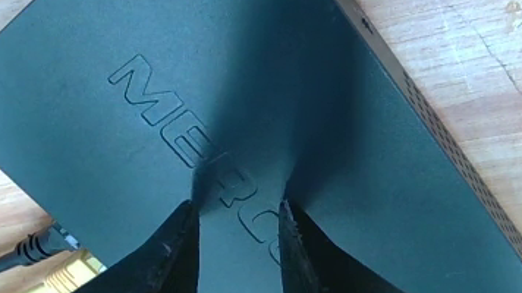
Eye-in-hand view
Lining my fingers up with the black switch at (x=222, y=40) takes a sideways move of 0.4 cm left.
The black switch at (x=222, y=40) has a depth from the camera of 12.7 cm.
